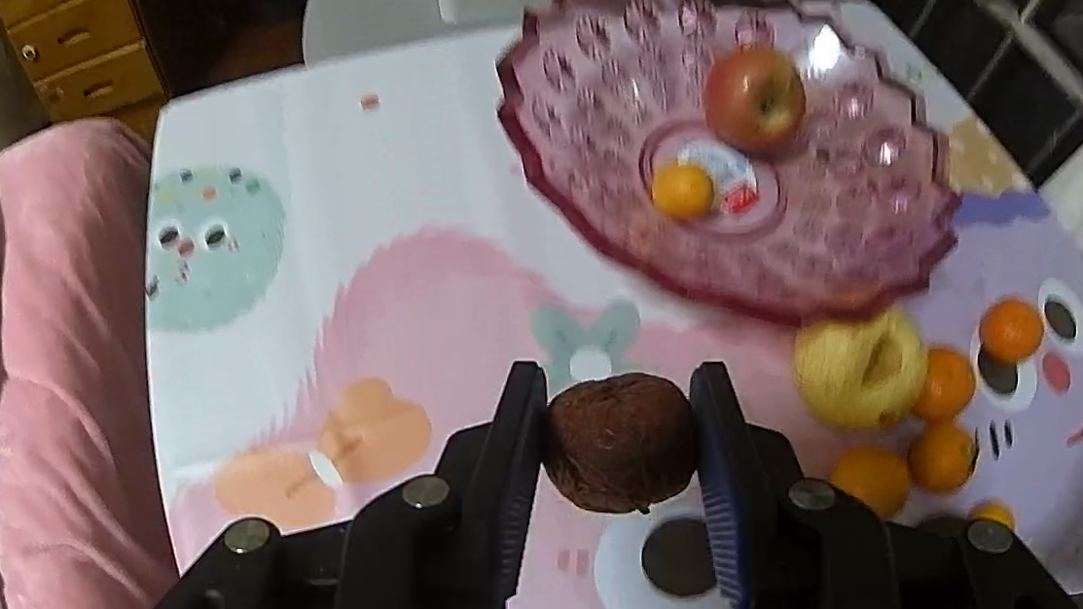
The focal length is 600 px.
From a fixed spot the same distance from both, which of the red apple at column 754, row 99 or the small orange at column 681, row 192 would need less zoom to fill the frame?
The red apple.

Which statement about distance from the camera is true: the dark brown wrinkled fruit at column 620, row 440 is nearer or the small orange at column 681, row 192 is nearer?
The dark brown wrinkled fruit is nearer.

Suppose the yellow apple at column 856, row 367 leans over sideways onto the dark brown wrinkled fruit at column 620, row 440. Which side of the yellow apple at column 856, row 367 should be propped, left or right, camera's view?
Left.

If you cut out the yellow apple at column 856, row 367 and the small orange at column 681, row 192 and pasted them in a row keeping their left-to-right order, which would be leftmost, the yellow apple at column 856, row 367 or the small orange at column 681, row 192?
The small orange.

Would the small orange at column 681, row 192 need a longer hook than the dark brown wrinkled fruit at column 620, row 440 to pull it in to the camera?
Yes.

